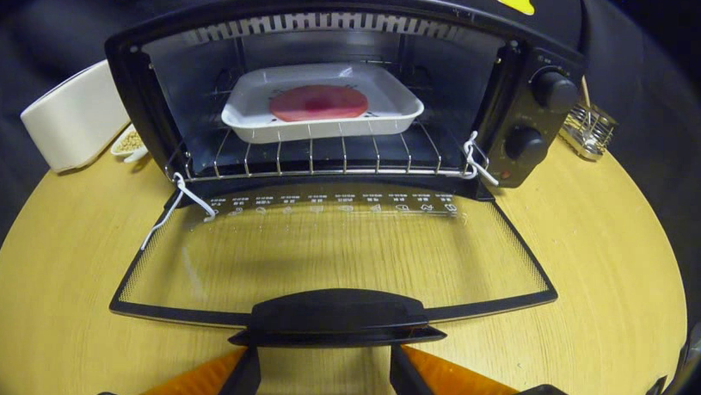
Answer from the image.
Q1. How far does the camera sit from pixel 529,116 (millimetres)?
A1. 192 mm.

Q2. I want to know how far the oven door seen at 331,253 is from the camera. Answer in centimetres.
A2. That's 20.8 cm.

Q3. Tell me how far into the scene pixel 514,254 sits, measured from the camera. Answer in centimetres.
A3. 21.3 cm or so.

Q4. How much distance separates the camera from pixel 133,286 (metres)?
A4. It's about 0.168 m away.

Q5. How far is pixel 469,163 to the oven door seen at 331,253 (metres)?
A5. Straight line: 0.130 m.

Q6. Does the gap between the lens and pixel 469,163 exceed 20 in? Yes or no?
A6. No

